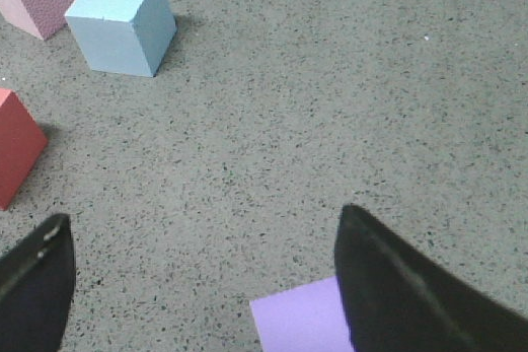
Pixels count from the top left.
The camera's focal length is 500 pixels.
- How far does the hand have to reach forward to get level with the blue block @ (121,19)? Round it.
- Approx. 11 inches.
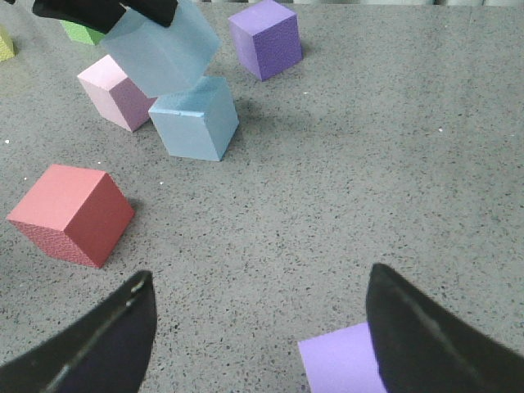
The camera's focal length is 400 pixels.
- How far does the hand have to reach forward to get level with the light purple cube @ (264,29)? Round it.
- Approx. 15 inches.
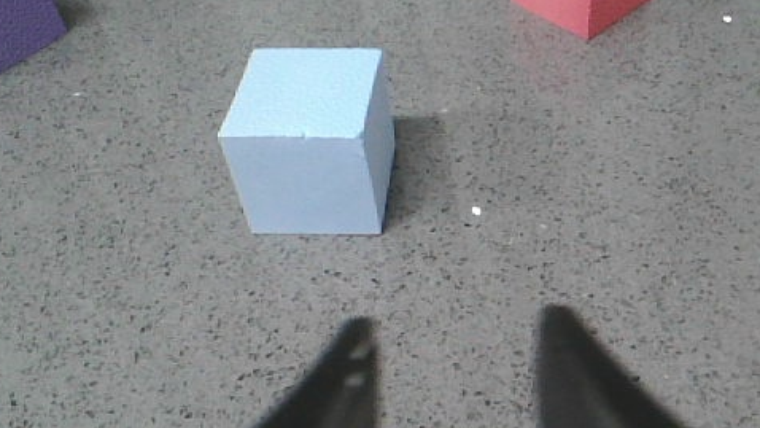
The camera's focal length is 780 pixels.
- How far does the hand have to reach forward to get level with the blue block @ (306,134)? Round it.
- Approx. 8 inches.
